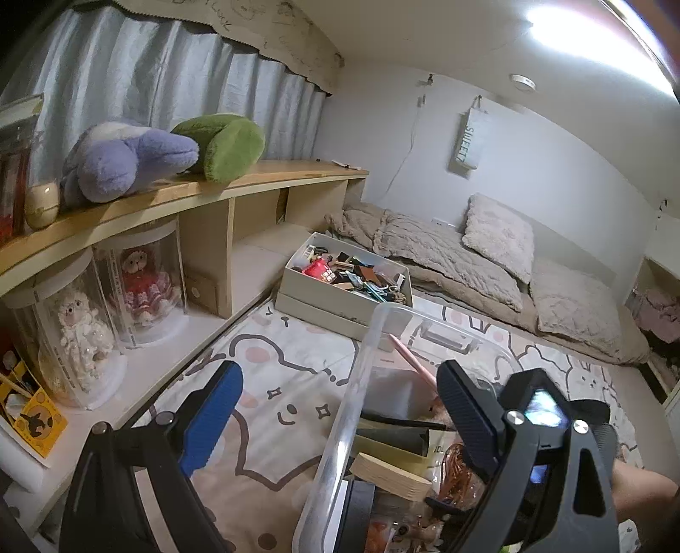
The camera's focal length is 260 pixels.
### distance pixel <258, 303> and pixel <274, 346>
A) 14.3cm B) 30.9cm
A) 14.3cm

### I wonder if pixel <329, 240> is further away from the camera than pixel <416, 245>.
A) Yes B) No
B) No

### So how much further back is pixel <398, 266> than pixel <194, 424>, then?
A) 130.6cm B) 70.7cm
B) 70.7cm

### Please report the distance between the lens and pixel <258, 303>.
A) 31.0cm B) 60.7cm
B) 60.7cm

### Tell me if pixel <493, 216> is nearer to the camera than 230cm.
A) No B) Yes
B) Yes

### For this image, determine the depth of pixel <274, 346>.
A) 96.7cm B) 50.9cm
B) 50.9cm

